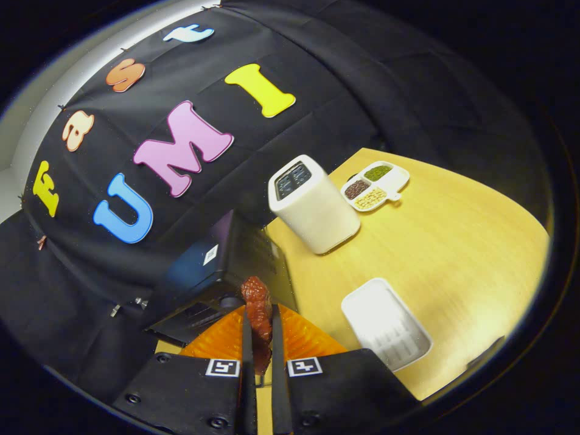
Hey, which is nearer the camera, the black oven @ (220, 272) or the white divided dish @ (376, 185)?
The black oven.
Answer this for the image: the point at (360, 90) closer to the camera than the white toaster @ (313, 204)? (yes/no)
No.
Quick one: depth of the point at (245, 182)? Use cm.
76.8 cm.
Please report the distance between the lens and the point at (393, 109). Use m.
0.656 m.
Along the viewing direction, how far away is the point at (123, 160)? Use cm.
59.6 cm.
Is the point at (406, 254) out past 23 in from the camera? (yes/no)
No.
